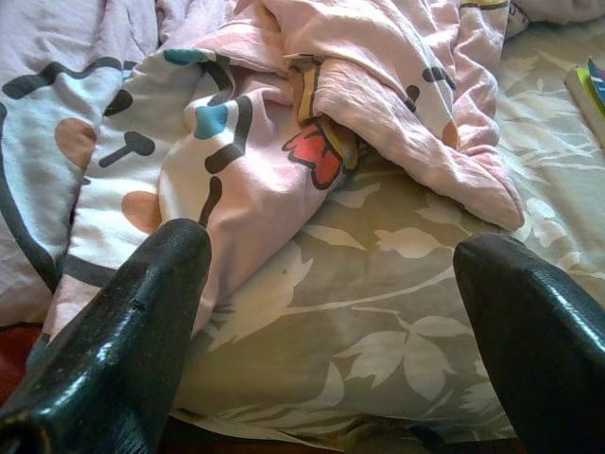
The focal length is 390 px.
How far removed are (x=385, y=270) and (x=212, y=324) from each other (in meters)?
0.12

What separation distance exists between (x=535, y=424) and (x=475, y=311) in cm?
2.6

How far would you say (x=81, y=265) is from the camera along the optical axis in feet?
0.64

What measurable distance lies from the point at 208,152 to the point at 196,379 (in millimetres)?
143

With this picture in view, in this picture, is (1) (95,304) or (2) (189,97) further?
(2) (189,97)

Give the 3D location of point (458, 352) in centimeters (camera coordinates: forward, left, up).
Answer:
(24.5, -10.2, -8.2)

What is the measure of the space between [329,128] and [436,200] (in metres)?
0.09

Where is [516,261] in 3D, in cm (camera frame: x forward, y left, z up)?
(7.7, -4.4, -0.7)

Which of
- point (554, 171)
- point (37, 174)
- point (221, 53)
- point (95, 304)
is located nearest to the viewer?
point (95, 304)

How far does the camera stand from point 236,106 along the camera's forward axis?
23.5cm

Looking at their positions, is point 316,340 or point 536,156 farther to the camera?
point 536,156

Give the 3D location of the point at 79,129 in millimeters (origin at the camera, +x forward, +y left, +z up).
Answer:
(241, 141, 61)

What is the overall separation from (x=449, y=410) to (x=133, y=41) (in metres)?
0.37

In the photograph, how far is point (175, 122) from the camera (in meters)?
0.25

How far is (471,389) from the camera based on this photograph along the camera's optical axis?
25.2 centimetres

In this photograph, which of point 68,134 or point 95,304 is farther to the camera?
point 68,134

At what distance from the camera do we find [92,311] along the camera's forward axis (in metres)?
0.06

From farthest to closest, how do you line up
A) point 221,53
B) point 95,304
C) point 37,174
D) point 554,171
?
point 554,171 → point 221,53 → point 37,174 → point 95,304

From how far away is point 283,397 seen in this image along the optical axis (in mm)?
253

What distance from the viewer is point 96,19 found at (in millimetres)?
302

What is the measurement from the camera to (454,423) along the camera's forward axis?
0.28 m

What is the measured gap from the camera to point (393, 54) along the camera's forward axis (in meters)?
0.26

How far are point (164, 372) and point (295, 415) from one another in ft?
0.81
